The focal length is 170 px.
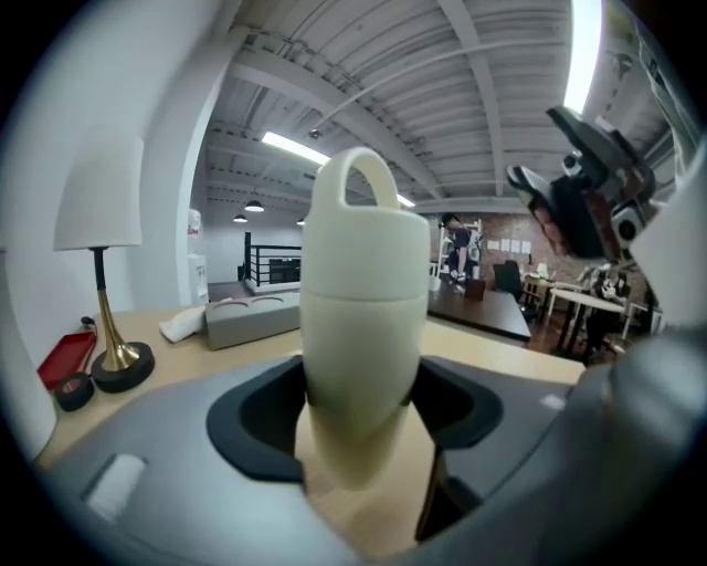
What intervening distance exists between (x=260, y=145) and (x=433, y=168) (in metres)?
3.640

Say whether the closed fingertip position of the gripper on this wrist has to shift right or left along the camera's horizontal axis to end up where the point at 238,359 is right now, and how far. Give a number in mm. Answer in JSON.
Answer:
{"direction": "left", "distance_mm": 228}

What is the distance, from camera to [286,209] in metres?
5.716

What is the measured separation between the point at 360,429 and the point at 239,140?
155.16 inches

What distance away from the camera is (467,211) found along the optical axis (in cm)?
392.1

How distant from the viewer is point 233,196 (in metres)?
4.546

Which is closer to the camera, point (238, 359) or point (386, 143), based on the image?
point (238, 359)

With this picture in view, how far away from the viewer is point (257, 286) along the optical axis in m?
3.210

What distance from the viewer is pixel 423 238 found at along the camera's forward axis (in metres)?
0.057

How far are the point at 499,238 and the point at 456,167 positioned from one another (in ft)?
7.167

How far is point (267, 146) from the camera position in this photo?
2510mm

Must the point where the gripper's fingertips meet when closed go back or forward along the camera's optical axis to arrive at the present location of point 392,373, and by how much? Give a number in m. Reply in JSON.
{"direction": "back", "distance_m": 0.052}

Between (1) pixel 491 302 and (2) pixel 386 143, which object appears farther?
(2) pixel 386 143

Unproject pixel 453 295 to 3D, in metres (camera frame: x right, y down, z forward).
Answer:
(0.547, 0.116, 0.848)

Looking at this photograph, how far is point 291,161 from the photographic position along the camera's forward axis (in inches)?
123.52

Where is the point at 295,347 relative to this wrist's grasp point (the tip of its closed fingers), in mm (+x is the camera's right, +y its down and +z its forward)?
(-135, 100, 214)

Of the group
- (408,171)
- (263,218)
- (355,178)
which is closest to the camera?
(408,171)

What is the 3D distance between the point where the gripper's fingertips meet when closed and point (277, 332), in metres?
0.329

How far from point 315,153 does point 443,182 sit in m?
3.396

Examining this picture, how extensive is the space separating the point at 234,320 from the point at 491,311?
2.969 feet

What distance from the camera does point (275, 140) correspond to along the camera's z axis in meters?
1.680

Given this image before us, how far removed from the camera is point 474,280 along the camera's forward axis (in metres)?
0.786

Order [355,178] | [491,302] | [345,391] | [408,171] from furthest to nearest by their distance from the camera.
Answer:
[355,178] → [408,171] → [491,302] → [345,391]

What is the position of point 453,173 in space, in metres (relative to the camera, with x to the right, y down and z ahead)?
(2.232, -2.332, 3.124)

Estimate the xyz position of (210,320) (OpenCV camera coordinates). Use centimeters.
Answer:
(-27.9, 8.7, 25.4)

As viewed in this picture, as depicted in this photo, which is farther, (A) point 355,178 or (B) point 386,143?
(A) point 355,178

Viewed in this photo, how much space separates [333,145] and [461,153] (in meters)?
2.403
